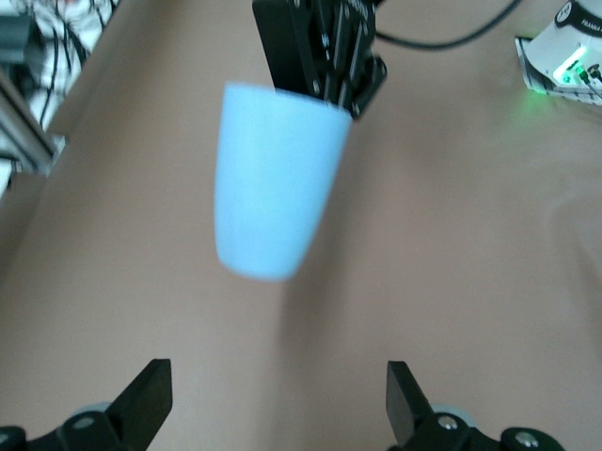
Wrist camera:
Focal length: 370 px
### So how far away from us is the cup at (273, 178) in this picture in m? Round it.
0.20 m.

### Please tell me the depth of pixel (151, 158) as seen from the camera. Use m. Round it.
0.61 m.

### How far away from the viewer does pixel (268, 383) sit in m? Round it.
0.48 m.

### Range to pixel (242, 327) in m? Round it.
0.51 m.

### Need depth of pixel (80, 323) from the camera. Use m. Round it.
0.48 m.

